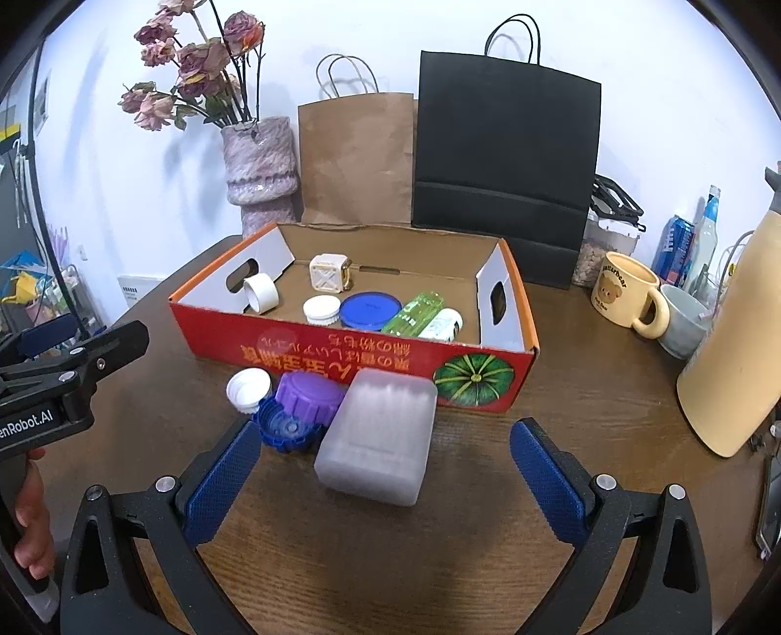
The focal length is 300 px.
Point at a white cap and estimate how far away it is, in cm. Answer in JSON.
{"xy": [320, 310], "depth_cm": 31.5}
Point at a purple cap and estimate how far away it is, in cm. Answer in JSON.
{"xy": [306, 395], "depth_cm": 19.7}
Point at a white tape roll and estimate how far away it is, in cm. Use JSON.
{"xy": [261, 293], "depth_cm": 31.1}
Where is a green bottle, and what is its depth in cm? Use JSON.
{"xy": [414, 312], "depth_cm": 28.7}
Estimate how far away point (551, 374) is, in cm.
26.1
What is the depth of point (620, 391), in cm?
23.6
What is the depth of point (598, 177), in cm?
34.5
